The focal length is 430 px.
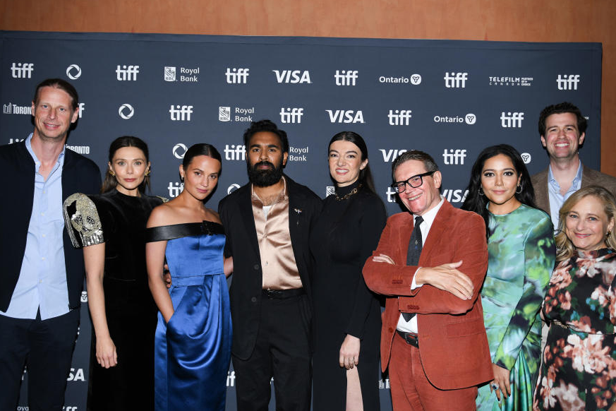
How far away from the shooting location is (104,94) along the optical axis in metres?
3.62

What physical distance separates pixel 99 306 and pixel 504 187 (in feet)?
8.21

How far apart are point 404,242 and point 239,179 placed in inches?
66.6

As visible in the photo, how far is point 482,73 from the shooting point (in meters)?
3.66

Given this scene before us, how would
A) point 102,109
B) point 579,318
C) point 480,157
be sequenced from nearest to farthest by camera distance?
1. point 579,318
2. point 480,157
3. point 102,109

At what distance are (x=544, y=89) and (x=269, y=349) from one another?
10.0 feet

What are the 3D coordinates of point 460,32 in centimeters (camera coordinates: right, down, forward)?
(134, -153, 381)

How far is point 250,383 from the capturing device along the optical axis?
277 centimetres

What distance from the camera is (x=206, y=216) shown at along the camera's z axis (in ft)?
9.35

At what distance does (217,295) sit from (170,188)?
1.29 meters

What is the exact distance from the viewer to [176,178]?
3.64 metres

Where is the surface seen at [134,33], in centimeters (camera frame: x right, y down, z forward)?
(-146, -144, 362)

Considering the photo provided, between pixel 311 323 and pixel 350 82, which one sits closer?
pixel 311 323

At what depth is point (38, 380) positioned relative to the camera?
2.78m

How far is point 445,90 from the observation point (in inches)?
144

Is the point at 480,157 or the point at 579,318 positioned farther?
the point at 480,157

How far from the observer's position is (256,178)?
296cm

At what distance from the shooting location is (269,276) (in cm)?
282

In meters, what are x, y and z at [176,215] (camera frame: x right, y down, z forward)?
(-0.82, 0.06, 2.71)

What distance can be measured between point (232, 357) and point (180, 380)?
355mm

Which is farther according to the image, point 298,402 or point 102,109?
point 102,109

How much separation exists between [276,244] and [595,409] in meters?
1.97

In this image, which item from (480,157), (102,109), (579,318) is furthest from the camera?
(102,109)
